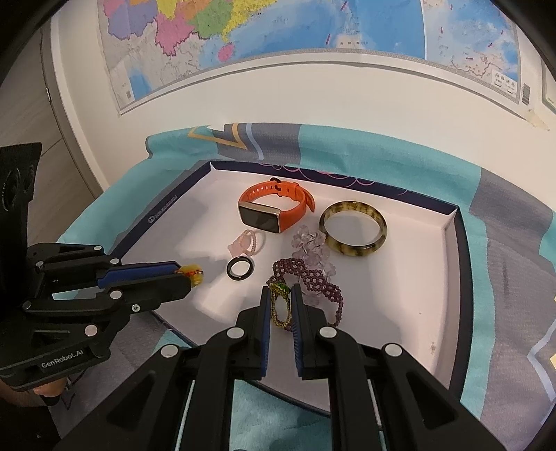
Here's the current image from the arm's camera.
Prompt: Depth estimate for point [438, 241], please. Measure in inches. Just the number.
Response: 6.3

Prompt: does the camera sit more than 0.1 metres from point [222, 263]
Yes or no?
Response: yes

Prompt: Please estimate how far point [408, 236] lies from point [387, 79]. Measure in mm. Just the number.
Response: 183

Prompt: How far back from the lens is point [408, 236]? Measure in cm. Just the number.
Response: 16.8

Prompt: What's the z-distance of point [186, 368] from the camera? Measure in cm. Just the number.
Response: 6.3

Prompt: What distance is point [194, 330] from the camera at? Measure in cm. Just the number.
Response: 14.0

